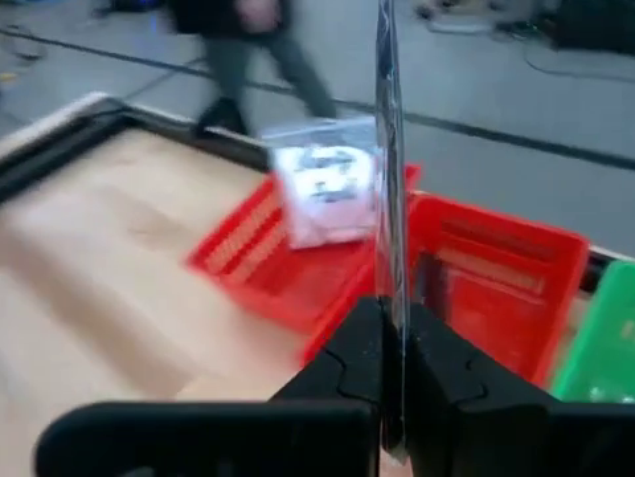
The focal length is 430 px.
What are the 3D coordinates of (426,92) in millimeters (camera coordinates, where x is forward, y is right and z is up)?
(2308, 598, 797)

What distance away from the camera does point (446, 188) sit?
5.617 feet

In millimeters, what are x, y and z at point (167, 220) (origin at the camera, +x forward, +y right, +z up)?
(437, -148, 18)

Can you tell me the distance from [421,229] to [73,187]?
1.377 feet

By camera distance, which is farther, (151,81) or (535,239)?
(151,81)

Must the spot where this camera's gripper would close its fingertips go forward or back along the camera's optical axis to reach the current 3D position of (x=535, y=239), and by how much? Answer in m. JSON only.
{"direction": "forward", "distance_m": 0.157}

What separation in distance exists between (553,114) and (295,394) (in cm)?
227.1

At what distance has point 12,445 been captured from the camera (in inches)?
11.59

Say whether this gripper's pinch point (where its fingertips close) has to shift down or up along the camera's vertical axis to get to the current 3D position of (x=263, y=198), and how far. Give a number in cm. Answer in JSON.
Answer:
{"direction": "up", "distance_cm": 5.1}

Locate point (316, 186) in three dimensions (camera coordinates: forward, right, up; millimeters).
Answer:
(335, 0, 40)

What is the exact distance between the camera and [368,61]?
2.762 meters

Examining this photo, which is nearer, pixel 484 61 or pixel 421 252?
pixel 421 252

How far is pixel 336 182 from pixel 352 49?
291.0 cm

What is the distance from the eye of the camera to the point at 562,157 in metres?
1.715

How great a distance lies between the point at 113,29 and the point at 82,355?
4825 mm

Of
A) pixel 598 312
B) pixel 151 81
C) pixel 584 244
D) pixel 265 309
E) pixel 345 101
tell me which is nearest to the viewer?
pixel 598 312

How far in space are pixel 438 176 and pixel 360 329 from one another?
1788mm

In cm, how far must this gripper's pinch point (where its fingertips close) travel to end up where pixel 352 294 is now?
14.7

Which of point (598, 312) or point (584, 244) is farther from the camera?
point (584, 244)

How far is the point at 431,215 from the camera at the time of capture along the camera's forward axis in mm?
302

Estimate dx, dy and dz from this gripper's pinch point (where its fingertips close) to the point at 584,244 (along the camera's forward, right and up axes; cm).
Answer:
(13.3, 13.9, 1.5)

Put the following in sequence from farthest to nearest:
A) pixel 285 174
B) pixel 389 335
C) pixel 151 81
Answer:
pixel 151 81 > pixel 285 174 > pixel 389 335

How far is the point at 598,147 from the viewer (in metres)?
1.713

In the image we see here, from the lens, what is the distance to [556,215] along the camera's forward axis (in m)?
1.495

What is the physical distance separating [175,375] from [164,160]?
0.976ft

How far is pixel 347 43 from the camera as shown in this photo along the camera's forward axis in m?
3.040

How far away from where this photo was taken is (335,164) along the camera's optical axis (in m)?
0.330
